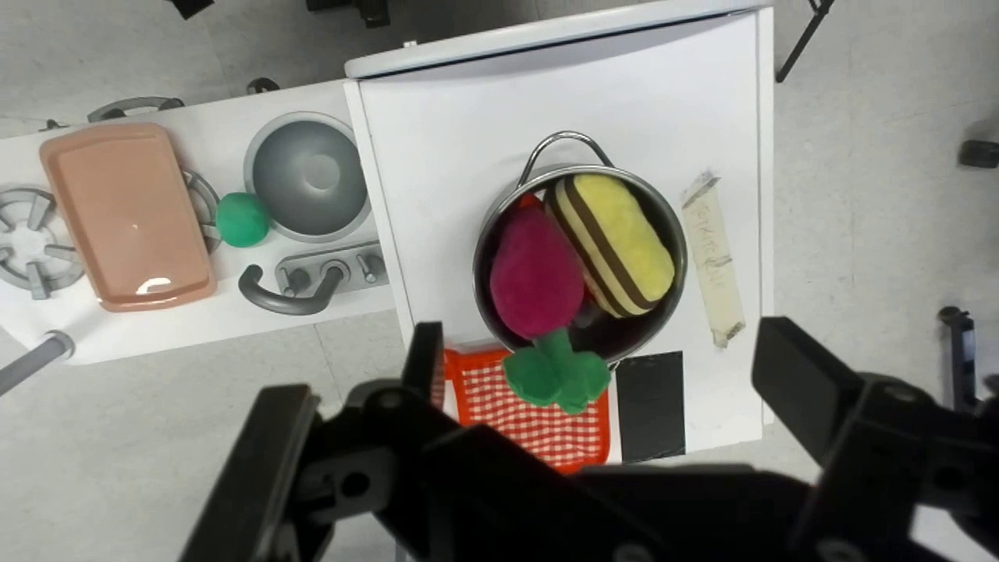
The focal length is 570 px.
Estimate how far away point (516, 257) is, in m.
0.302
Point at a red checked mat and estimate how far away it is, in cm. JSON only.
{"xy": [531, 421], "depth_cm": 40.3}
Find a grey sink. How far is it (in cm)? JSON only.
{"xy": [309, 172], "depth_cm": 75.7}
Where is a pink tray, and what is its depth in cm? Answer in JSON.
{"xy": [133, 218], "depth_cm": 69.6}
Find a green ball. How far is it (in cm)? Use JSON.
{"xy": [241, 219], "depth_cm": 68.4}
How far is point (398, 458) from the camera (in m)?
0.102
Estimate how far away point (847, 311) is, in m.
1.297
